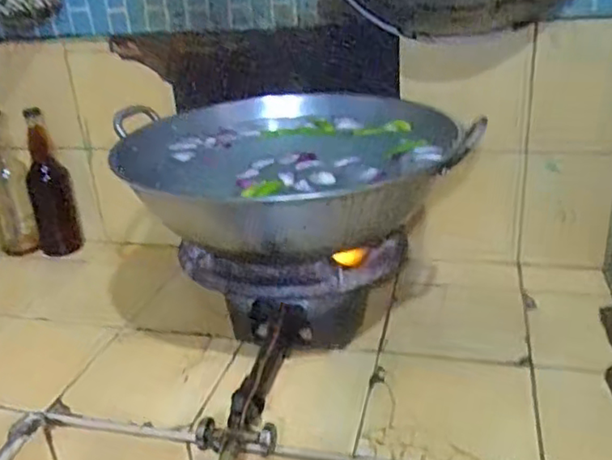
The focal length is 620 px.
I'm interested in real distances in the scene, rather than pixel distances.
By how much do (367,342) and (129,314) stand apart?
38.5 centimetres

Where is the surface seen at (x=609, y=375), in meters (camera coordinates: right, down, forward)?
(0.382, 0.183, 0.776)

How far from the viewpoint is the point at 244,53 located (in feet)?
3.378

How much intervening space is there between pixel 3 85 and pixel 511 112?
91.0cm

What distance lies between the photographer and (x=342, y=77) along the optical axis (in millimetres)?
1015

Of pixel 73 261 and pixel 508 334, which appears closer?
pixel 508 334

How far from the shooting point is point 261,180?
729 mm

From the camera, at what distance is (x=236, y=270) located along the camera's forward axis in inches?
30.75

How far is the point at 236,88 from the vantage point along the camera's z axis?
1052 millimetres

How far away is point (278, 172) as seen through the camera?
2.456ft

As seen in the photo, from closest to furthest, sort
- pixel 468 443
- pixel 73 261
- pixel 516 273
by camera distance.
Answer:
pixel 468 443, pixel 516 273, pixel 73 261

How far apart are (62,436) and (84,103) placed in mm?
613

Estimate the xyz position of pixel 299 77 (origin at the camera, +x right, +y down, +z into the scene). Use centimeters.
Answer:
(-1.0, -25.6, 103.2)

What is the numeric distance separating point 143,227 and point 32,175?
23.1 centimetres

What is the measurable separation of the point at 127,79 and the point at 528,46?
67.0 centimetres

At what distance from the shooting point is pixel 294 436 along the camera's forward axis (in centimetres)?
73.2

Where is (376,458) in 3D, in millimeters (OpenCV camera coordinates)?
(78, 255, 688)

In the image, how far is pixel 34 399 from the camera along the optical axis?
0.979m

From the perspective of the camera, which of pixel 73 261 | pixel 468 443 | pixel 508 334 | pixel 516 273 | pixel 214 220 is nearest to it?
pixel 468 443

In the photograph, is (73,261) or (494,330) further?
(73,261)

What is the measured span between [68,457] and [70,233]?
56.4 centimetres

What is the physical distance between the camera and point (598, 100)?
0.919m

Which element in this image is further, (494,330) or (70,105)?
(70,105)
